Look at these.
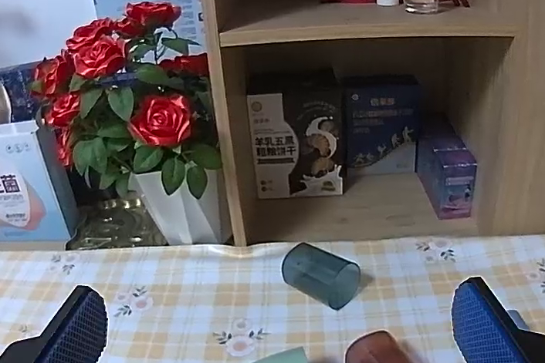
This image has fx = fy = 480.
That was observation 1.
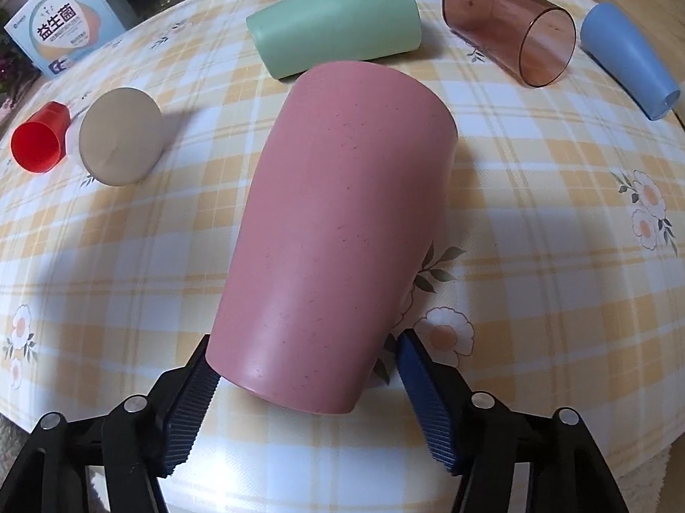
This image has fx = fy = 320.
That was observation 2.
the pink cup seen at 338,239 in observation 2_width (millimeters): 58
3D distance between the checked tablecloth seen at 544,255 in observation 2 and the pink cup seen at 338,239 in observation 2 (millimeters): 112
